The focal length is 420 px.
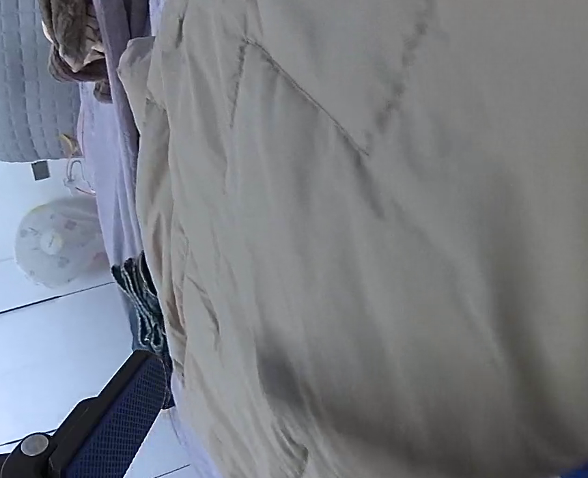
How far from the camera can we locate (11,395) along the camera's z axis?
5.288 feet

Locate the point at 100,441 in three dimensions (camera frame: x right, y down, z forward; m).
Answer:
(-0.049, 0.050, 0.089)

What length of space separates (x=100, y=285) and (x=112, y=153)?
144.5cm

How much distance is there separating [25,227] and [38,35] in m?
1.020

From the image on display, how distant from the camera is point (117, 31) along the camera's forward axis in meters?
0.469

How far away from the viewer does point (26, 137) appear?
151.0cm

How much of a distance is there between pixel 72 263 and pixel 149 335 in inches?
57.32

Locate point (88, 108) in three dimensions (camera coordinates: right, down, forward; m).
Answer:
(-0.692, -0.425, 1.239)

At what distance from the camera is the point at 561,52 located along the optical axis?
0.043 meters

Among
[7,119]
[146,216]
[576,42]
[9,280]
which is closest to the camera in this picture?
[576,42]

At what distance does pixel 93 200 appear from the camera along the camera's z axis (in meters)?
2.092

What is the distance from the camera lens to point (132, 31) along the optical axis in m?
0.502

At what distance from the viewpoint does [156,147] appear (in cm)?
23.9

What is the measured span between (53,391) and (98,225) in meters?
0.881

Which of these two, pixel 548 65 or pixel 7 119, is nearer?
pixel 548 65

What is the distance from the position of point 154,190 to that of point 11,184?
2129 millimetres

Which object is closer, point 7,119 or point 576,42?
point 576,42

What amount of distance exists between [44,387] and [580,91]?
2202 mm

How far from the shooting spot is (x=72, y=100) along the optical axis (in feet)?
4.657

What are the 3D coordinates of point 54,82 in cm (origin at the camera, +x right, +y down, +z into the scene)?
(-92.0, -57.9, 133.5)

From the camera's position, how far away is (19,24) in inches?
43.82

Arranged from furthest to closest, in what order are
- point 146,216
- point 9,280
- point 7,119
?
1. point 9,280
2. point 7,119
3. point 146,216
